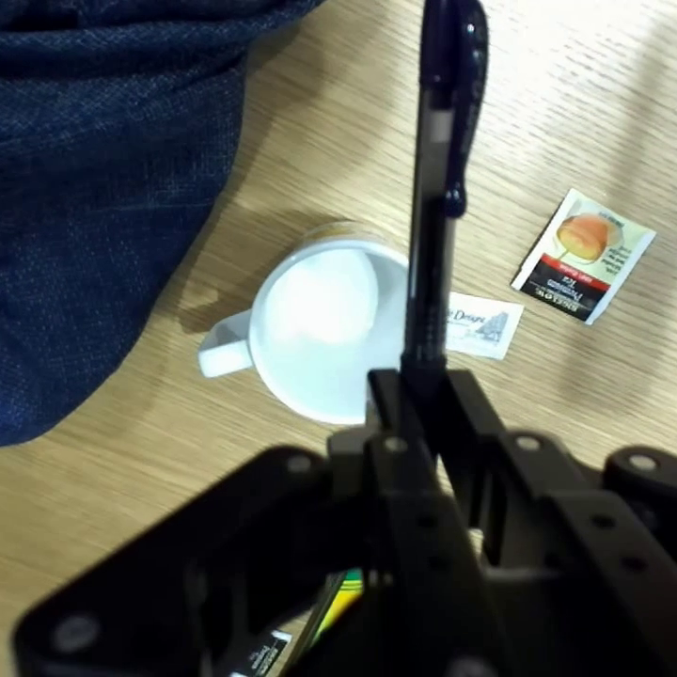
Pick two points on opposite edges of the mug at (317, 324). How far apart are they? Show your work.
Physical size ≈ 9.2 cm
Opposite edges: (274, 394), (373, 236)
Size in the image = √((373 − 274)² + (394 − 236)²) = 186 px
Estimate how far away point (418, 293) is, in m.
0.155
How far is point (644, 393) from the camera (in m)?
0.436
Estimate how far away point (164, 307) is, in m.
0.430
